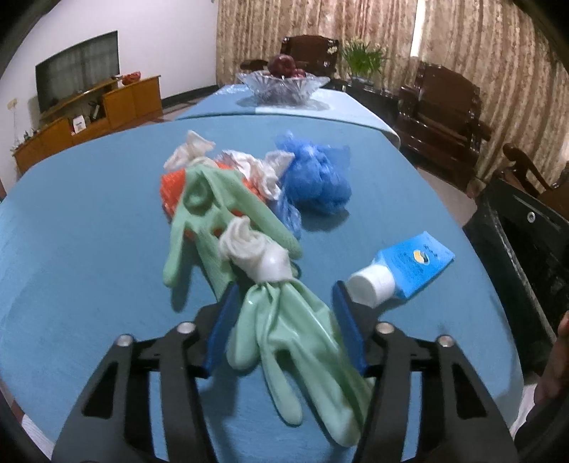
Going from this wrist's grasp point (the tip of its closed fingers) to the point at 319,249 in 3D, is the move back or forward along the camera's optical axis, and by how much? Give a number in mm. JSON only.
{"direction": "forward", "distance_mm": 54}

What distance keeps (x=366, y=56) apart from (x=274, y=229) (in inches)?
83.47

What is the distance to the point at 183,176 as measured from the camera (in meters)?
0.190

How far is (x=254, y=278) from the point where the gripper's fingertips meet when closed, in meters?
0.020

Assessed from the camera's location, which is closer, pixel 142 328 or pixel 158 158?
pixel 142 328

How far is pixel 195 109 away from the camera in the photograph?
501mm

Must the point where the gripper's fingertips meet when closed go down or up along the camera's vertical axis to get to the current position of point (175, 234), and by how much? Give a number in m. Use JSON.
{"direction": "up", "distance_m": 0.034}

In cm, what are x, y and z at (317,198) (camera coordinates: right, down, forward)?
(2.8, -3.2, 19.7)

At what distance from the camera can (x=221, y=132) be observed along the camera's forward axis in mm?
362

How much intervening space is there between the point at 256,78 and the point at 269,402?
0.622 meters

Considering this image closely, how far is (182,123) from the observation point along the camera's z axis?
1.343ft

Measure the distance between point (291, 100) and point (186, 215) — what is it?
51.4cm

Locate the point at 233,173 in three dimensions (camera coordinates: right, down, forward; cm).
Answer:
(-4.0, -4.5, 15.8)

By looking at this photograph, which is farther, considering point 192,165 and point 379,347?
point 192,165

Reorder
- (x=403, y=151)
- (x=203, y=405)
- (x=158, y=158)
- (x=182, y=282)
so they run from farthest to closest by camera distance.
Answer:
(x=403, y=151) > (x=158, y=158) > (x=182, y=282) > (x=203, y=405)

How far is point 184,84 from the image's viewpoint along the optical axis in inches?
102.18

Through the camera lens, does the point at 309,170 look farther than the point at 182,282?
Yes

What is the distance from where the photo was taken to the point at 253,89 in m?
0.510

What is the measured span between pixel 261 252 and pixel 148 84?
10.076ft

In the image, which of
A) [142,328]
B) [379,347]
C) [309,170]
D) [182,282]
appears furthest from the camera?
[309,170]

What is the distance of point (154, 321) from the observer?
12.6cm

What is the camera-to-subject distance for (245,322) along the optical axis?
0.373ft

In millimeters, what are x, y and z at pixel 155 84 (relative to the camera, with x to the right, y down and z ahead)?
(-1675, -1908, 1928)

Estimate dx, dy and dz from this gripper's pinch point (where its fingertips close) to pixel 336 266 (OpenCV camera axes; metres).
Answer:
(0.040, -0.008, 0.041)

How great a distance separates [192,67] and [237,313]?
3.909m

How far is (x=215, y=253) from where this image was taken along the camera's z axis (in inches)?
5.48

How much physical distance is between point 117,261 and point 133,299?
50 mm
